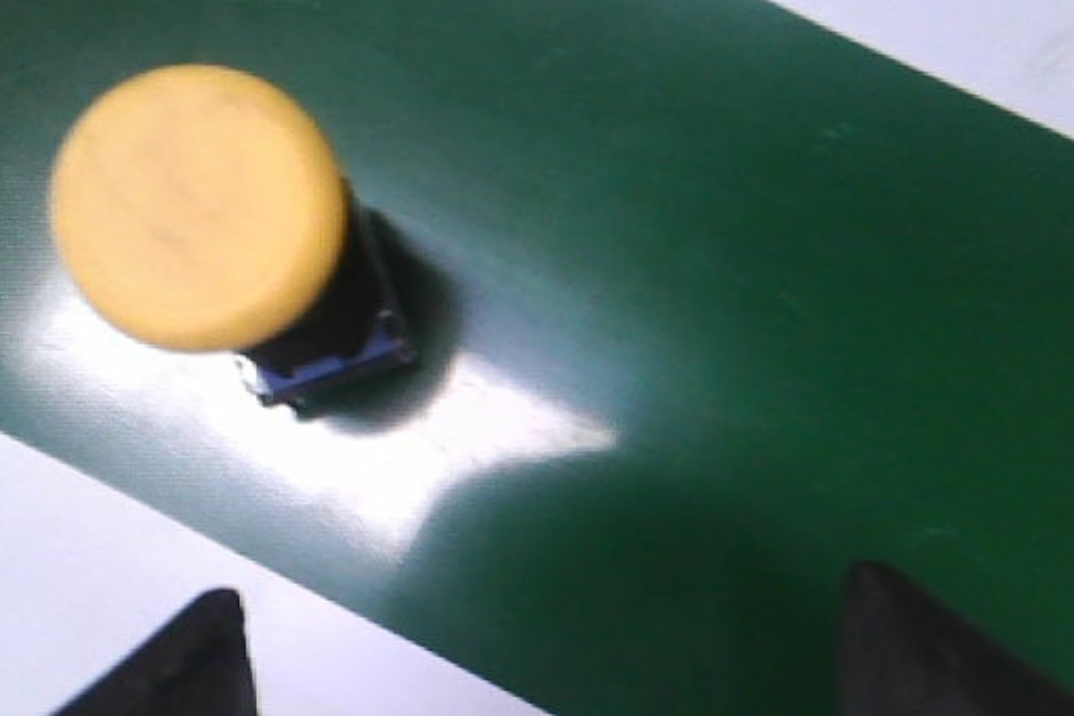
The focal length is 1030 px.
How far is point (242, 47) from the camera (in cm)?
21.2
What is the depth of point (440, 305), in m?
0.206
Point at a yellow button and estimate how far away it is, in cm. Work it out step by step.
Location: (198, 194)
Endpoints: (51, 207), (345, 207)
Apparent size = 345 - 51 = 294 px
True size ≈ 3.8 cm
Depth = focal length · true size / apparent size = 1030 · 3.8 / 294 = 13.3 cm
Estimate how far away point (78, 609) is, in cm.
26.7
